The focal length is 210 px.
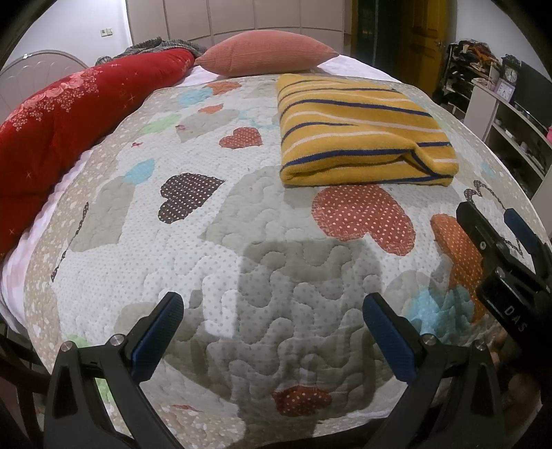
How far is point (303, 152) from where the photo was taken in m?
0.168

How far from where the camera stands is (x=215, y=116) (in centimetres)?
32.5

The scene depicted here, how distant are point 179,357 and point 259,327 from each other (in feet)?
0.192

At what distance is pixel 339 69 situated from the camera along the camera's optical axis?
597 mm

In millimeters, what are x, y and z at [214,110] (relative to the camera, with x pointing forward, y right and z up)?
(347, -115, 230)

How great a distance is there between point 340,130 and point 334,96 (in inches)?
2.49

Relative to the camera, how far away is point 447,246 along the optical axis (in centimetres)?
14.3

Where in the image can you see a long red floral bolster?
[69,128]

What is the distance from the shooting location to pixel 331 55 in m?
0.452

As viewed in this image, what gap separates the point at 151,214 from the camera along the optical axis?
17.9 centimetres

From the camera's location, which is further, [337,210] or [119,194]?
[119,194]

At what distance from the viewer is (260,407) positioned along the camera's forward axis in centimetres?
9.5

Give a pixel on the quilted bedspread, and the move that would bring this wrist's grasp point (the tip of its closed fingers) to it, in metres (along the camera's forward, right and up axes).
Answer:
(242,242), offset (0.026, -0.024, 0.026)

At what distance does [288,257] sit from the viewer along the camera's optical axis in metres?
0.147

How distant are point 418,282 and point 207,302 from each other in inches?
6.01

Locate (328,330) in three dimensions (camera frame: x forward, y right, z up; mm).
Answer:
(119, 34, -61)

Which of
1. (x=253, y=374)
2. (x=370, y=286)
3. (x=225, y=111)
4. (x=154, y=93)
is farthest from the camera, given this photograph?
(x=154, y=93)

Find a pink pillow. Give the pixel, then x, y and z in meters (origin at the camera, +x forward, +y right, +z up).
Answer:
(266,52), at (0.449, -0.023, 0.511)

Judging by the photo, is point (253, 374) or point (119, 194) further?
point (119, 194)

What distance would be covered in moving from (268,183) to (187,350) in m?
0.157
